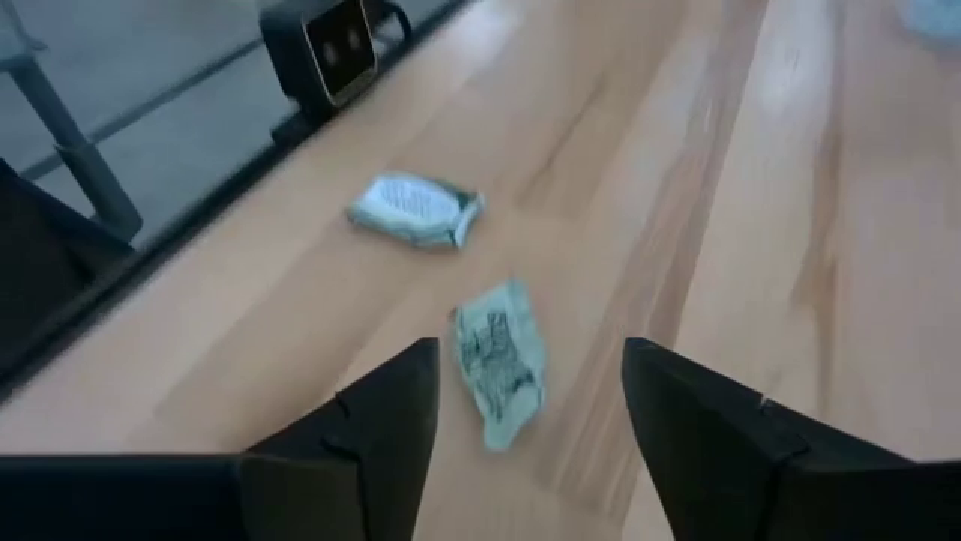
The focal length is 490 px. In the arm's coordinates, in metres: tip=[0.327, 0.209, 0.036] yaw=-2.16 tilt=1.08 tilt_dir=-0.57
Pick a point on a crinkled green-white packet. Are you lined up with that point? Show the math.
Crinkled green-white packet: pixel (499, 346)
Spot straight below the gripper: (524, 438)
Error right in the picture: about -0.006 m
Error up in the picture: about 0.027 m
Picture right, in the arm's axes = (cos(yaw), sin(yaw)) = (cos(-2.16), sin(-2.16)) = (-0.556, -0.831)
Picture up, in the arm's axes = (-sin(yaw), cos(yaw)) = (0.831, -0.556)
Move = error right * picture right + error up * picture up = -0.006 * (-0.556, -0.831) + 0.027 * (0.831, -0.556) = (0.026, -0.010) m
New position = tip + move = (0.327, 0.209) + (0.026, -0.010) = (0.353, 0.199) m
Length of the move = sqrt(0.026^2 + (-0.010)^2) = 0.028 m
Lined up (within 0.02 m)? 0.028 >= 0.02, so no
